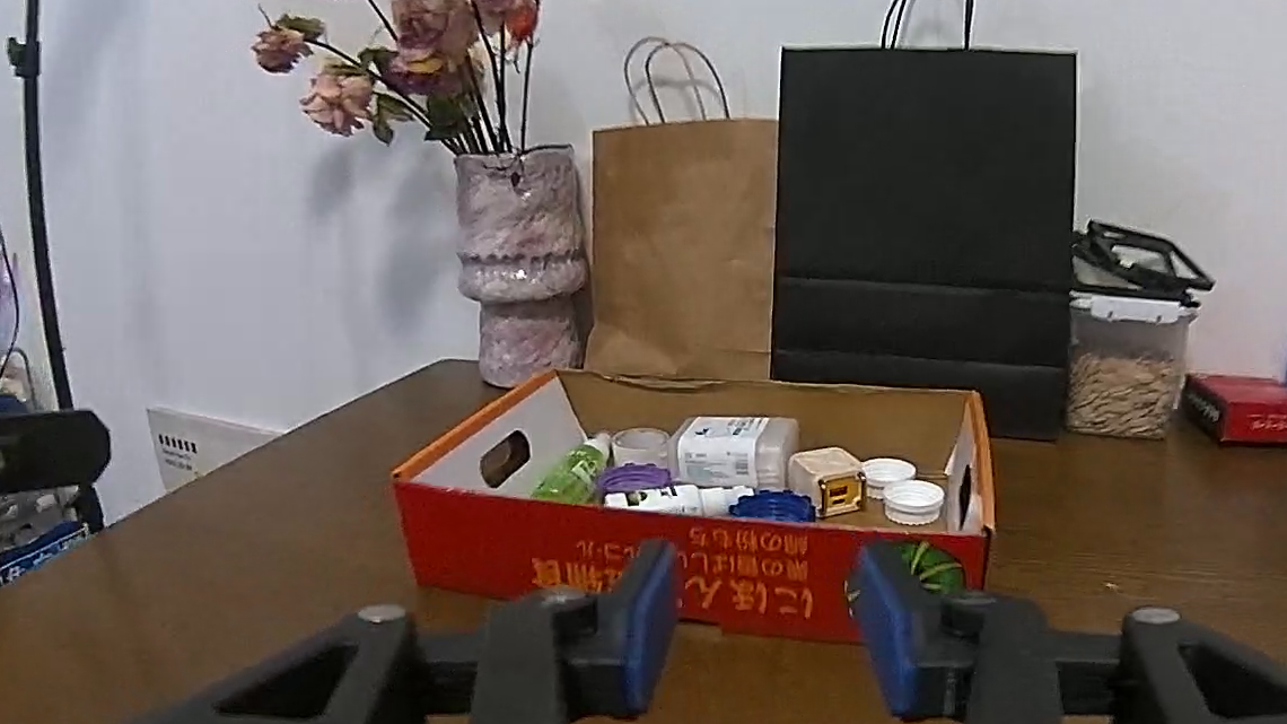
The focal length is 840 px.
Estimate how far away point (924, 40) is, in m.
0.744
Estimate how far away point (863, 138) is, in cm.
68.4
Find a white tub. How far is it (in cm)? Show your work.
Location: (734, 447)
Endpoints: (675, 452), (794, 452)
Size in the image = 794 - 675 = 119 px
Physical size ≈ 8.2 cm
Depth = focal length * physical size / size in the image = 840 * 8.2 / 119 = 57.9 cm
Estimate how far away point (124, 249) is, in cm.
114.3
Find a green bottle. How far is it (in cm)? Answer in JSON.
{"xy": [568, 473], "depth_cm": 55.5}
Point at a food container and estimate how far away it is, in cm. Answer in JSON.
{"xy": [1127, 364], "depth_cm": 67.6}
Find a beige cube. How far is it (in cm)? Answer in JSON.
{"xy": [825, 482], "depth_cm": 55.2}
